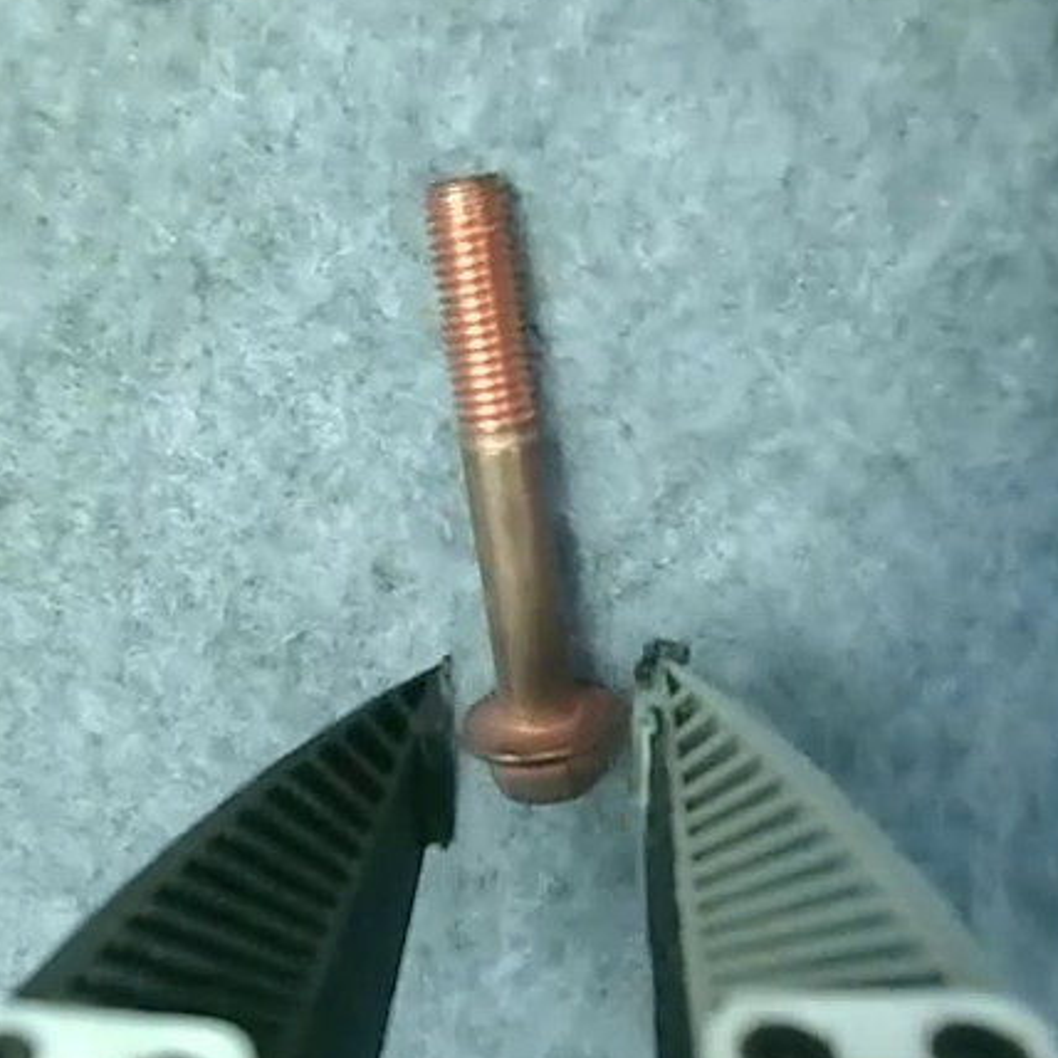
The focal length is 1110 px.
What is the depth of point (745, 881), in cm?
8.7
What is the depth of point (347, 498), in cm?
14.1
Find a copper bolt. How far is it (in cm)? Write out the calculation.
Position in the image: (510, 485)
Endpoints: (504, 179), (550, 801)
Size in the image = sqrt((550 - 504)^2 + (801 - 179)^2) = 624 px
True size: about 7.4 cm
Distance from the camera = focal length * true size / size in the image = 1110 * 7.4 / 624 = 13.2 cm
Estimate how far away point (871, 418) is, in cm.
13.1
